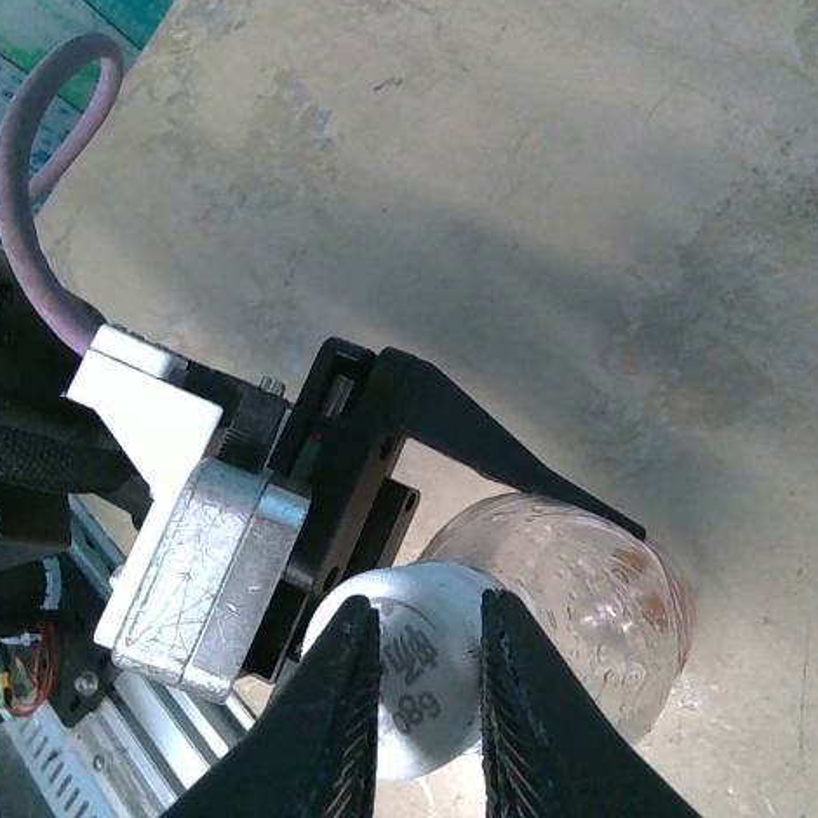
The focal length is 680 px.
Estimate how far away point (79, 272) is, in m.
0.556
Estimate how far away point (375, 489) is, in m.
0.206
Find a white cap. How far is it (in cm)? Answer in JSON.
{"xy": [418, 679], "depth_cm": 10.1}
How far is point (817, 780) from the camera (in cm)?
28.5
